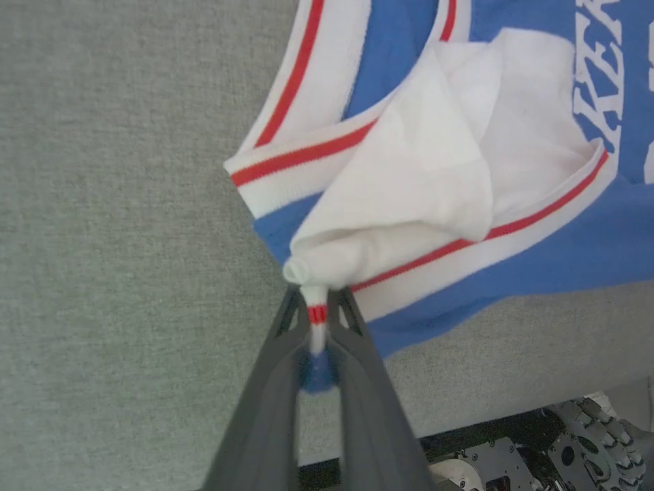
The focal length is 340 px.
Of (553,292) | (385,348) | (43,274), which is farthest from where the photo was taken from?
(553,292)

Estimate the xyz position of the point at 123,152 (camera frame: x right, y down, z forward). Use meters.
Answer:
(-0.064, -0.029, 0.105)

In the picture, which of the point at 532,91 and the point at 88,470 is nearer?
the point at 88,470

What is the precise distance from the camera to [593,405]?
394 millimetres

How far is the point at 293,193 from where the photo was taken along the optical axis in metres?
0.11

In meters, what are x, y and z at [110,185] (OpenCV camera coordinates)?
(-0.068, -0.019, 0.105)

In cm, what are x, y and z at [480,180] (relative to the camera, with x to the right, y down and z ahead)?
(5.6, -2.4, 12.1)

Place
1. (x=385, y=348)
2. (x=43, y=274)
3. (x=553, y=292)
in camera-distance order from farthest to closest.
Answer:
(x=553, y=292)
(x=385, y=348)
(x=43, y=274)

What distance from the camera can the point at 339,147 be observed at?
4.55 inches

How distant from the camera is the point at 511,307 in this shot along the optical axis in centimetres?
16.1

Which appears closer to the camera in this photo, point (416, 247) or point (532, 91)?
point (416, 247)

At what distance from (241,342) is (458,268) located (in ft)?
0.29

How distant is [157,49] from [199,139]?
32mm

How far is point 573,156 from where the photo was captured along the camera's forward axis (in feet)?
0.48

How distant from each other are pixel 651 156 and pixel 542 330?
11.3 cm

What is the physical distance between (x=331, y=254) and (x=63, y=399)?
102 millimetres

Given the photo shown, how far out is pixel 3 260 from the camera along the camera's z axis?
0.326ft

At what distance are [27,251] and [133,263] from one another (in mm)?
30

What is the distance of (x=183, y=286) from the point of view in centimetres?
11.5

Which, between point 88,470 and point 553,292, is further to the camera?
point 553,292

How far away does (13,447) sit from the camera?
0.357 ft

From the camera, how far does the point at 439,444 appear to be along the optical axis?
1.251ft

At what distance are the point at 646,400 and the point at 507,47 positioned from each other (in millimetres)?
787
